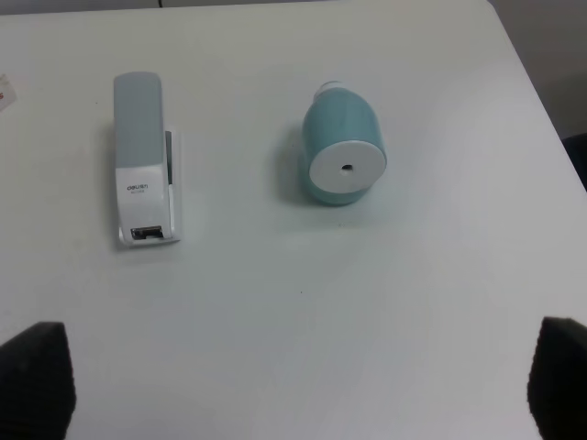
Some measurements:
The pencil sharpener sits 40.9 cm from the camera.
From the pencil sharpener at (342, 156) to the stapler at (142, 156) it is 15.1 cm.
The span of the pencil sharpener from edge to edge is 6.6 cm.
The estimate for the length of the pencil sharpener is 10.0 cm.
